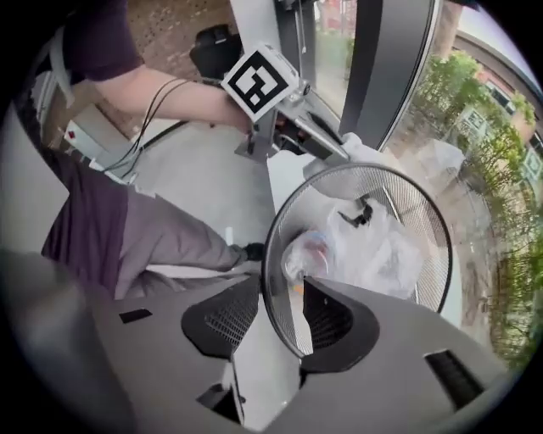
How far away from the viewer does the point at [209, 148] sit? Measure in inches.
It's 42.6 in away.
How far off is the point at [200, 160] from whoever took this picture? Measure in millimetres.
Approximately 1054 mm.
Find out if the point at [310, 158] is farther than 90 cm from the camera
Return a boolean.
False
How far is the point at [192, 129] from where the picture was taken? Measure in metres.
Maybe 1.269 m.
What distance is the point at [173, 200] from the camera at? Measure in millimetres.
Roughly 964 mm from the viewpoint.
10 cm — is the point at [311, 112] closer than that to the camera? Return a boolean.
False
